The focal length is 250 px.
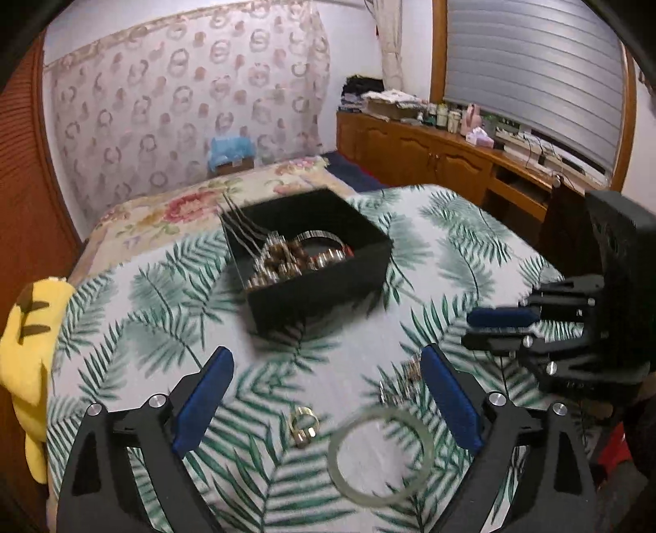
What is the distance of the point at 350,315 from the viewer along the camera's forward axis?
0.725ft

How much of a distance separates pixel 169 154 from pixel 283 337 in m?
2.009

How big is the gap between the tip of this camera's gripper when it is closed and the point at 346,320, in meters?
0.087

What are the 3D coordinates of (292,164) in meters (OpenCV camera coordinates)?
(-0.201, -0.649, 1.321)

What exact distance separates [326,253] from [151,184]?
2.026m

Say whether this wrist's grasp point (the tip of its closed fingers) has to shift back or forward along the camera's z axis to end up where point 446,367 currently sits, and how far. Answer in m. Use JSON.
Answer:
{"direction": "back", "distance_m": 0.040}

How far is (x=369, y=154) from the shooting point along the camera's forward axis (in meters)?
1.810

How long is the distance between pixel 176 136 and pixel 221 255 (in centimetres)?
186.4

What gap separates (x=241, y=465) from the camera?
125 millimetres

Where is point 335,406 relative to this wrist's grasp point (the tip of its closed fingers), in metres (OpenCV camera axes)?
(0.005, 0.054, 0.031)

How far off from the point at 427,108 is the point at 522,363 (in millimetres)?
1944

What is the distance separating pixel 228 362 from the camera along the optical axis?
0.352 ft

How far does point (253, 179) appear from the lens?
1.181 m

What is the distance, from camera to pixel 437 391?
0.091m

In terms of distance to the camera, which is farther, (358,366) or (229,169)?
(229,169)

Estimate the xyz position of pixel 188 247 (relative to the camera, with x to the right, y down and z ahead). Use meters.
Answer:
(-0.180, -0.041, 0.289)

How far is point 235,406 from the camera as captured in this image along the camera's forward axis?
157 mm

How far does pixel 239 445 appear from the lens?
136mm

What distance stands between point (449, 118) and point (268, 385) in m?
1.866

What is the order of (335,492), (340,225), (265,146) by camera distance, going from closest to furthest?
(335,492) < (340,225) < (265,146)

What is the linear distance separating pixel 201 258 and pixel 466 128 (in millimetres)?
1664

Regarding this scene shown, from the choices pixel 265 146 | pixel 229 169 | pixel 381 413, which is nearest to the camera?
pixel 381 413

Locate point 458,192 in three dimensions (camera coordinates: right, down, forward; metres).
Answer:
(0.747, -0.495, 1.245)

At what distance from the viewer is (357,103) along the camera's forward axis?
1733 mm

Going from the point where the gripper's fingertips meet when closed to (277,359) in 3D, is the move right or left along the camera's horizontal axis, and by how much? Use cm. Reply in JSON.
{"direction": "left", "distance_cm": 3.9}

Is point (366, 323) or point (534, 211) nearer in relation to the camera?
point (366, 323)

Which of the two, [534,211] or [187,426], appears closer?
[187,426]
